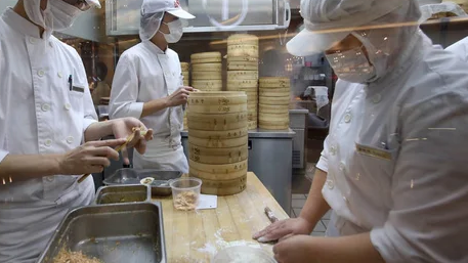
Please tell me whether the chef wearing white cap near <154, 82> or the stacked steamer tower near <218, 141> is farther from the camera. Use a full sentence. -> Out of the chef wearing white cap near <154, 82> and the stacked steamer tower near <218, 141>, the one further from the camera is the chef wearing white cap.
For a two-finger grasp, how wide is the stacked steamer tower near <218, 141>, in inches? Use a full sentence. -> The estimated width of the stacked steamer tower near <218, 141> is 8.2 in.
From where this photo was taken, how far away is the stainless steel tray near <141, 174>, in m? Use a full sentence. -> The stainless steel tray near <141, 174> has a depth from the camera of 1.263 m.
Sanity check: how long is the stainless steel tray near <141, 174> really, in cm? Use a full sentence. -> Lengthwise, the stainless steel tray near <141, 174> comes in at around 30.0 cm.
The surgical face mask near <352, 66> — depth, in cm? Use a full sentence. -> The depth of the surgical face mask near <352, 66> is 68.5 cm.
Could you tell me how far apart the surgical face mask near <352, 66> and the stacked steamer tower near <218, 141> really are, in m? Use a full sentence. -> The straight-line distance between the surgical face mask near <352, 66> and the stacked steamer tower near <218, 141> is 0.534 m.
